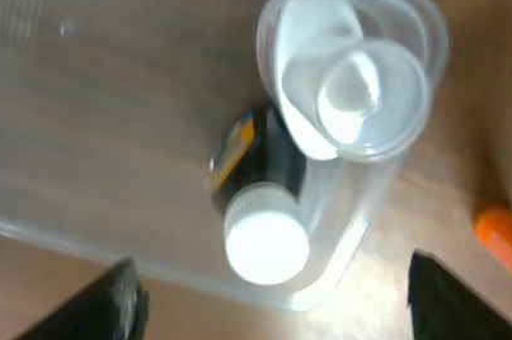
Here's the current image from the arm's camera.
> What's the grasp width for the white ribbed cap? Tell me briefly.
The estimated width of the white ribbed cap is 2.8 cm.
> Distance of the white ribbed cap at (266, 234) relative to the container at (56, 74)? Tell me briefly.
The container at (56, 74) and the white ribbed cap at (266, 234) are 16.8 cm apart.
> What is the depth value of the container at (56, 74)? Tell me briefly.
The range from the camera to the container at (56, 74) is 23.9 cm.
